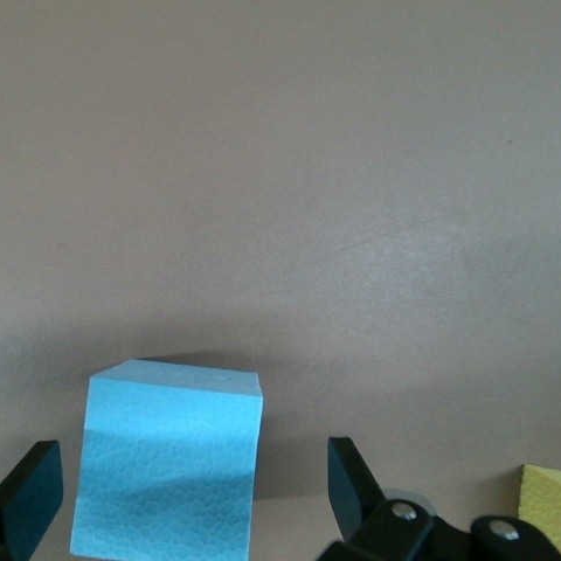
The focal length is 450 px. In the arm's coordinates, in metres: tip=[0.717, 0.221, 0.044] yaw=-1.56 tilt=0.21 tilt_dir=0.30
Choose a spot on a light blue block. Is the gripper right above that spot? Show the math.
Light blue block: at (171, 429)
Spot straight below the gripper: (195, 446)
Error right in the image ≈ -0.006 m
Error up in the image ≈ 0.009 m
Image right, in the arm's axes = (cos(yaw), sin(yaw)) = (cos(-1.56), sin(-1.56)) = (0.011, -1.000)
Image up, in the arm's axes = (-sin(yaw), cos(yaw)) = (1.000, 0.011)
Move = error right * image right + error up * image up = -0.006 * (0.011, -1.000) + 0.009 * (1.000, 0.011) = (0.009, 0.006) m
New position = tip + move = (0.717, 0.221) + (0.009, 0.006) = (0.726, 0.227) m
Length of the move = sqrt(0.009^2 + 0.006^2) = 0.011 m
Lined up (within 0.02 m)? 0.011 < 0.02, so yes
